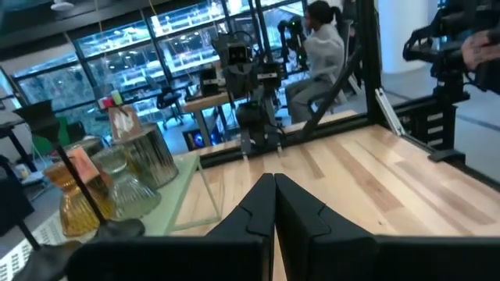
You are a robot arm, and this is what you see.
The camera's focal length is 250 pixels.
The black bell-shaped holder located at (42,121) on the left side of the tool? True or false?
True

if the hand moves 0.13 metres straight ahead, does it still fall short of the grey-olive ribbed holder located at (153,165)
True or false?
True

Depth of the black bell-shaped holder located at (42,121) from the viewer? (in m) Leave out the unit.
0.239

